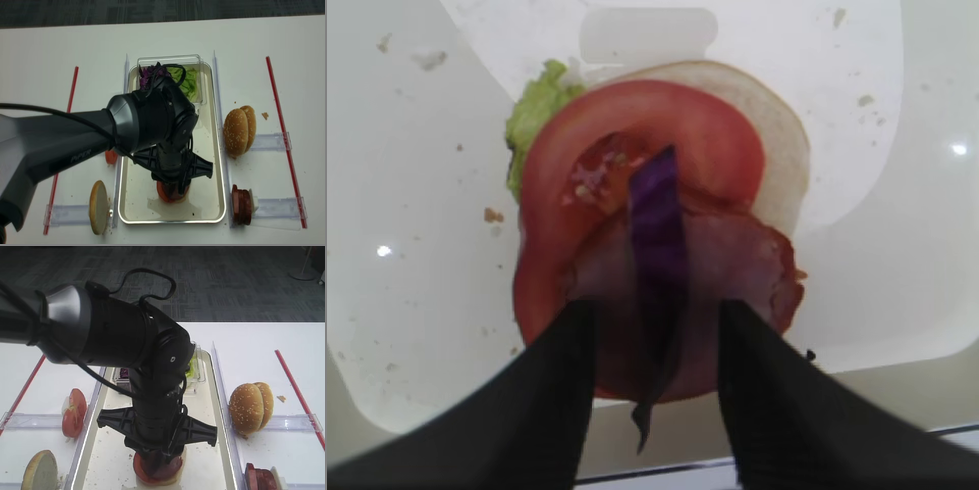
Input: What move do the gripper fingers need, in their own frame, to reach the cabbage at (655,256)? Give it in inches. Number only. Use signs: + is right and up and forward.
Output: (0.0, 0.7, 0.3)
